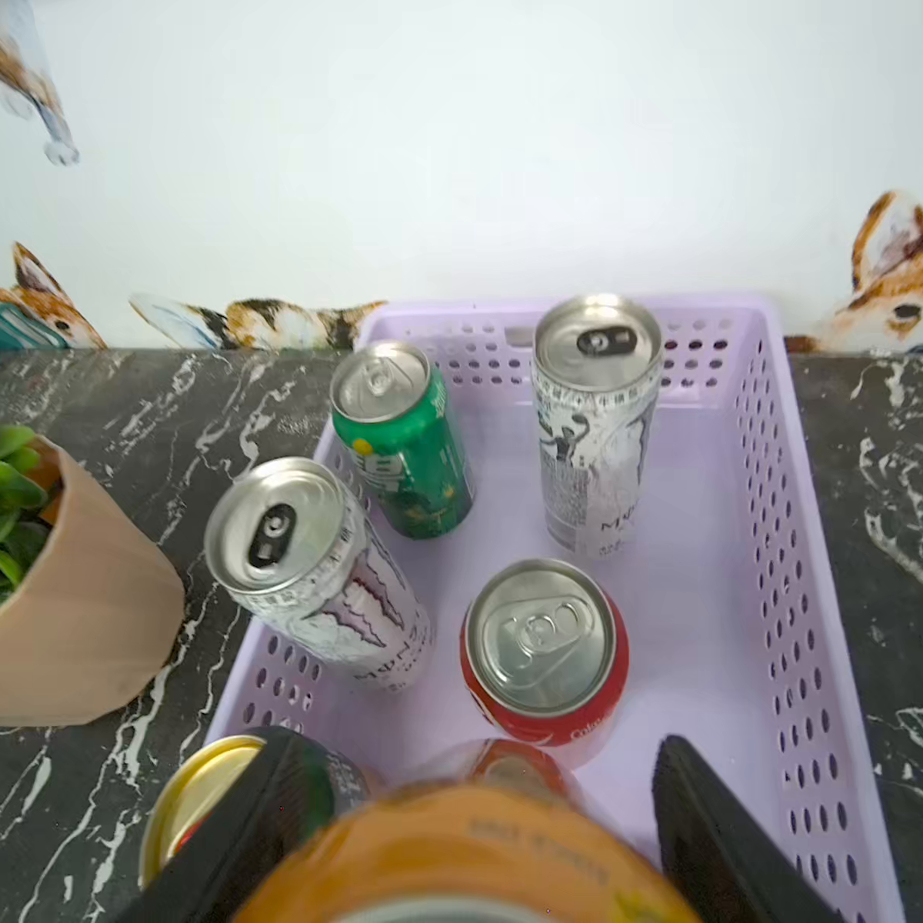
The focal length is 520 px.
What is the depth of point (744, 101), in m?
0.294
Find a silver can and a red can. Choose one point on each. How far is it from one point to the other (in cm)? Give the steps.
Silver can: at (303, 565), depth ≈ 18.7 cm
Red can: at (544, 642), depth ≈ 18.8 cm
Gap across the image ≈ 9.1 cm
Depth gap = 18.8 − 18.7 = 0.1 cm
Total distance = √(gap across the image² + depth gap²) = √(9.1² + 0.1²) = 9.1 cm
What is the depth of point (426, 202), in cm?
38.1
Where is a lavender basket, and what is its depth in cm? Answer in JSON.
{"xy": [718, 581], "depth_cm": 30.0}
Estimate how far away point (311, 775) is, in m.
0.085
